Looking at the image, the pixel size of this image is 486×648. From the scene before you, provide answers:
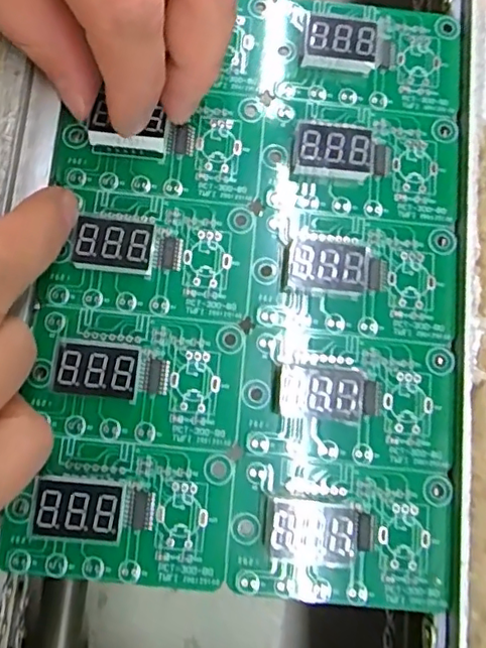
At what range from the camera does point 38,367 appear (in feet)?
0.552

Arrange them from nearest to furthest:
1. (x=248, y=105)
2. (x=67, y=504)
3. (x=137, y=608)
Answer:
(x=67, y=504), (x=248, y=105), (x=137, y=608)

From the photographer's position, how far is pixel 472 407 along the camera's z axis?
6.84 inches

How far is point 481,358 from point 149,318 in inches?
3.82

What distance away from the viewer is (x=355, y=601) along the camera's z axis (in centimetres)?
16.9

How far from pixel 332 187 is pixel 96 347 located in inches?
3.39

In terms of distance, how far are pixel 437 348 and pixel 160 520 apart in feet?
0.309

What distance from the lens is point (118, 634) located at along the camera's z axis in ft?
0.866

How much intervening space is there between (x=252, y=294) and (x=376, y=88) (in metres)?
0.079

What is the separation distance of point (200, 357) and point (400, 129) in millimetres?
96

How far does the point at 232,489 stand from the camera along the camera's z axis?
0.170 m

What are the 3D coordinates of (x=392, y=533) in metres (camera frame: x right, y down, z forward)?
(0.042, 0.058, 0.172)

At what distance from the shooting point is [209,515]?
16.8 cm

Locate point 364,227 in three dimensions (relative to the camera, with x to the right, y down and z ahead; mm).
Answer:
(37, -30, 182)

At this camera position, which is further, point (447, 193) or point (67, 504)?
point (447, 193)

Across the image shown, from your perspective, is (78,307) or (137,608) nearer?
(78,307)

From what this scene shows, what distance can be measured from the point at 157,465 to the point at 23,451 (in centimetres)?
4.1

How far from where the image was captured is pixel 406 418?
17.6cm

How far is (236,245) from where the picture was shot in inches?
7.00

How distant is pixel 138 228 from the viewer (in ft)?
0.553

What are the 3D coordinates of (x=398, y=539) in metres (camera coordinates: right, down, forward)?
(0.043, 0.060, 0.173)

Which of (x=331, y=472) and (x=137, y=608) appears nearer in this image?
(x=331, y=472)

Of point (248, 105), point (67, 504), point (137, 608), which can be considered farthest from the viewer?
point (137, 608)
